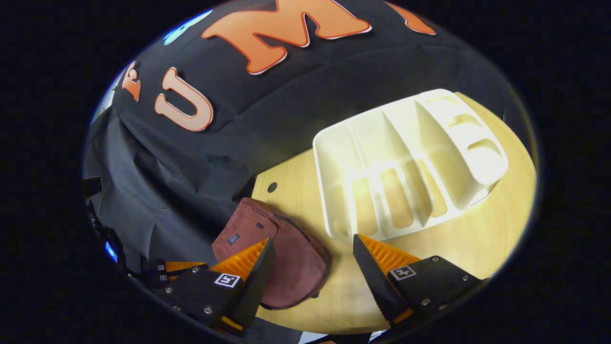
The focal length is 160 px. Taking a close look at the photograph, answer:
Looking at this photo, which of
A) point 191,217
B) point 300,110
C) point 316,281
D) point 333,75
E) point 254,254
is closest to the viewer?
point 254,254

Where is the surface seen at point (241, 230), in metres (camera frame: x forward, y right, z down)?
(0.407, -0.196, 0.184)

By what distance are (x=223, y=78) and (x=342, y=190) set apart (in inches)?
18.70

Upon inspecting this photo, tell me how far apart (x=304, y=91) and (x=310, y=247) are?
17.43 inches

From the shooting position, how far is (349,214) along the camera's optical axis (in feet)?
1.105

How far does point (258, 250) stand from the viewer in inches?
4.55

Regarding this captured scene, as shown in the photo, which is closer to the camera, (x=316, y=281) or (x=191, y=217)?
(x=316, y=281)

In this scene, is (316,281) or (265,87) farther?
(265,87)

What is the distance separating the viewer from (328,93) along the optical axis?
1.268 feet

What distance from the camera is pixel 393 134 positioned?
28.9 centimetres

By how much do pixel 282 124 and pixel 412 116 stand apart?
392 millimetres

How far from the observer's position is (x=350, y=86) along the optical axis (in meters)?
0.362

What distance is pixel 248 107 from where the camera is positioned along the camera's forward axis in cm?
40.6

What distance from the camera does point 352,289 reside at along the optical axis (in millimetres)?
217

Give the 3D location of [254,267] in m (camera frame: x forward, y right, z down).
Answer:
(0.088, -0.038, 0.075)

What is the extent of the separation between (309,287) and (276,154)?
1.782ft

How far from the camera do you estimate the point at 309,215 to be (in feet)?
1.360

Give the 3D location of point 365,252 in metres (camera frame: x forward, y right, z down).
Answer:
(0.108, 0.049, 0.073)

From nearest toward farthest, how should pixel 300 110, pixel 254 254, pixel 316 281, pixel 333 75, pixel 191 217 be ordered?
pixel 254 254
pixel 316 281
pixel 333 75
pixel 300 110
pixel 191 217

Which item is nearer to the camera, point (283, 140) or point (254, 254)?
point (254, 254)

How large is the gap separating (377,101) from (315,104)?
209mm

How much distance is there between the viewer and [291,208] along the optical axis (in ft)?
1.558

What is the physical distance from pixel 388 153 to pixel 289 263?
36.9 cm
